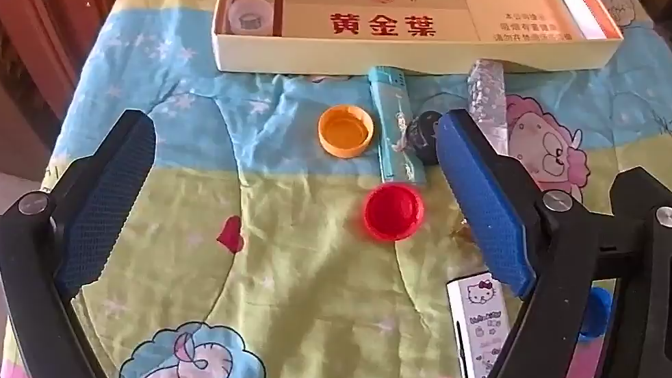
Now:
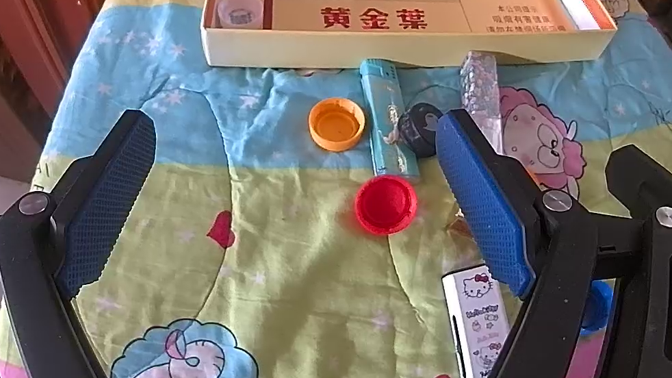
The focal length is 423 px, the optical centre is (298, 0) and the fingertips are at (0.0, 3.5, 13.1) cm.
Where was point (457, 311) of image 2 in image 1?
[461, 317]
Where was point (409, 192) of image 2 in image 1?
[416, 199]
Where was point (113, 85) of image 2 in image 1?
[122, 89]
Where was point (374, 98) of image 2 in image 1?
[383, 105]
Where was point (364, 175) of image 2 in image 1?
[372, 182]
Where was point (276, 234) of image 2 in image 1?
[285, 239]
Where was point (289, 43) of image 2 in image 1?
[298, 49]
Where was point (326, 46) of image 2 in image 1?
[335, 52]
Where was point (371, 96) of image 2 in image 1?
[380, 103]
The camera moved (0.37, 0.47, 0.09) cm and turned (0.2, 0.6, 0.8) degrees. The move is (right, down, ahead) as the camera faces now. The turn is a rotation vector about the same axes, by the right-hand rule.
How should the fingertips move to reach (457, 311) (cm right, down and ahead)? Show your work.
Match in image 1: (461, 317)
Lens distortion: too large to triangulate
Depth by eye ≈ 14.3 cm
Right of the camera ≈ 7.2 cm
Down from the camera ≈ 14.1 cm
Offset = (right, down, depth) - fingertips = (7.2, 14.1, 14.3) - (0.0, 3.5, 13.1) = (7.2, 10.6, 1.2) cm
Between the fingers? no
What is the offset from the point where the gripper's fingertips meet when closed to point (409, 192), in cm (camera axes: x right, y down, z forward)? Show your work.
Match in image 1: (416, 199)
Lens distortion: too large to triangulate
Depth by eye ≈ 18.7 cm
Right of the camera ≈ 5.4 cm
Down from the camera ≈ 9.4 cm
Offset = (right, down, depth) - fingertips = (5.4, 9.4, 18.7) - (0.0, 3.5, 13.1) = (5.4, 5.9, 5.6) cm
Between the fingers? no
